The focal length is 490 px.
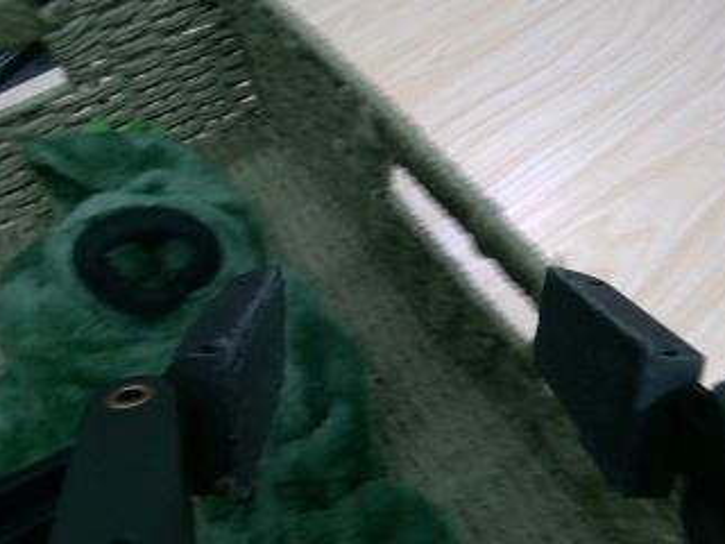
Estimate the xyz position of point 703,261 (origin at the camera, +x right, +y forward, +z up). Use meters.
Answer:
(0.184, 0.260, 0.005)

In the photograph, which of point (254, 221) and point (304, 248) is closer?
point (254, 221)

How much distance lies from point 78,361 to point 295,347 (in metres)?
0.078

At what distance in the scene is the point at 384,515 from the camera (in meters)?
0.190

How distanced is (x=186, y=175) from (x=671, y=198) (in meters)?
0.267

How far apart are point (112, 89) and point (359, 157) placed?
145mm

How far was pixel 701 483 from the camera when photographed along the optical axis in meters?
0.066

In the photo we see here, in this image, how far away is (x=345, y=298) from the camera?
257 millimetres

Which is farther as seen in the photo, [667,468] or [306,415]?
[306,415]

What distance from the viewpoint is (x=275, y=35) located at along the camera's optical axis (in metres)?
0.203

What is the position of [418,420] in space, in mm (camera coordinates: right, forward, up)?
(26, 226, -68)

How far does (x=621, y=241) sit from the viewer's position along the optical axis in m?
0.269

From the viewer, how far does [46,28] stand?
21.9cm

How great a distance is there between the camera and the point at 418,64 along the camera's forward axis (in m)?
0.346

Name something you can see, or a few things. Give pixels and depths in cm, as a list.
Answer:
- plush toy [132, 282]: 17.3 cm
- basket wall [456, 214]: 15.1 cm

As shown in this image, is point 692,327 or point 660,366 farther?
point 692,327

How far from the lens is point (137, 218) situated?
0.551ft

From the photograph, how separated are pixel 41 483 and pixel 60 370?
0.129 m
